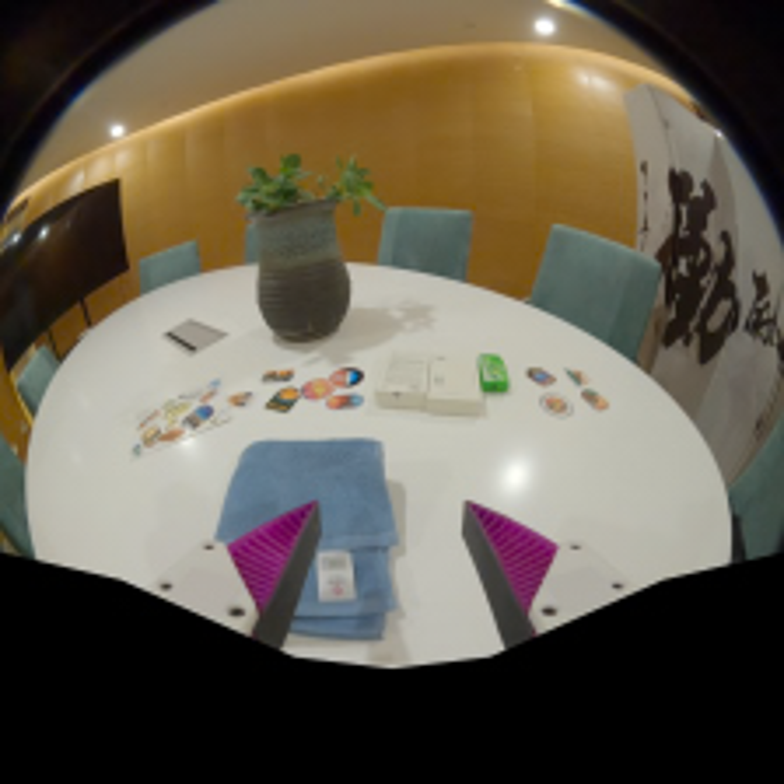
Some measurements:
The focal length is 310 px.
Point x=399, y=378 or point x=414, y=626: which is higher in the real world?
point x=399, y=378

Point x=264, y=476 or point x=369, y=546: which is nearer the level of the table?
point x=369, y=546

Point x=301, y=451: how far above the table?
6.1 centimetres

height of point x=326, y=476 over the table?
5.2 centimetres

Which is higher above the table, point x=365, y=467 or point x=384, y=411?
point x=365, y=467

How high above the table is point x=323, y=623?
1.8 centimetres

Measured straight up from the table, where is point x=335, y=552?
2.7 centimetres

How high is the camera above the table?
28.8 centimetres

